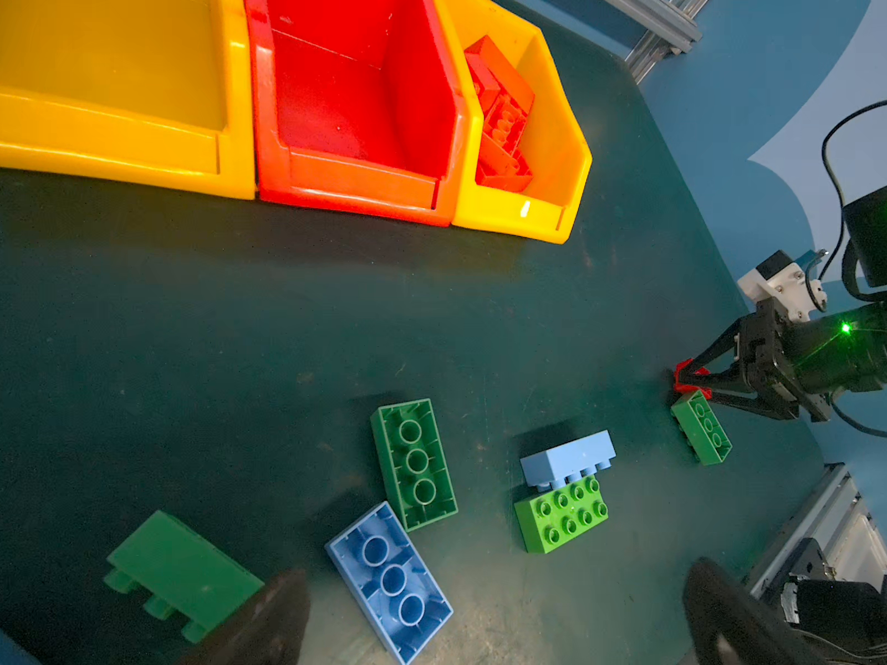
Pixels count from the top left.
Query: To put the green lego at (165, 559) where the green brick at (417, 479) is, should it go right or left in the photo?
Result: right
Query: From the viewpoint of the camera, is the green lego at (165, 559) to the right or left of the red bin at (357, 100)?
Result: left
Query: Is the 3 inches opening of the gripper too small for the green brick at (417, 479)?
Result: no
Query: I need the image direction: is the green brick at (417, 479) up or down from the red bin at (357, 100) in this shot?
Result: down
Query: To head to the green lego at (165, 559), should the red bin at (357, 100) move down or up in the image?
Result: down
